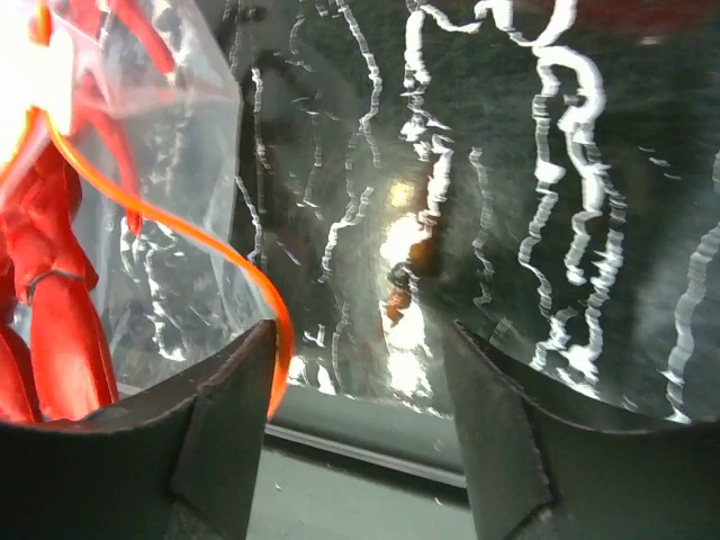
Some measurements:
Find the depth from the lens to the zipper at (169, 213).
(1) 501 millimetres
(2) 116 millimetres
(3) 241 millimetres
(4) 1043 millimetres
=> (3)
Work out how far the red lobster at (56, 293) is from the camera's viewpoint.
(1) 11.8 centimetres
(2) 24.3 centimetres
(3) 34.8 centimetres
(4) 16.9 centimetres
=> (4)
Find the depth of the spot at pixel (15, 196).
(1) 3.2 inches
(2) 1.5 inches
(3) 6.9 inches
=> (3)
